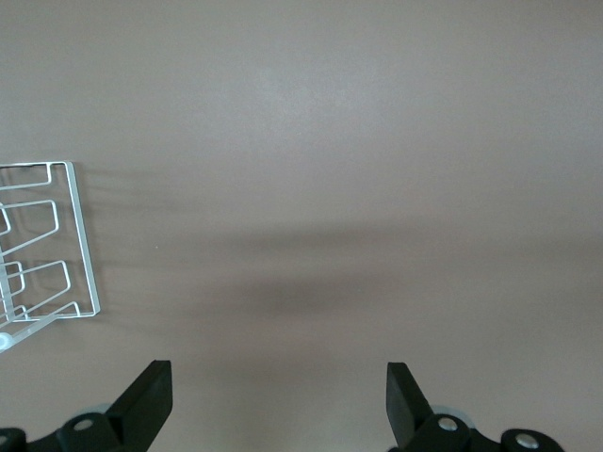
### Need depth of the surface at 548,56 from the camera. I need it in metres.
about 0.471 metres

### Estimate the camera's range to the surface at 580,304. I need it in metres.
about 0.537 metres

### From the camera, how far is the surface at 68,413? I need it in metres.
about 0.582 metres

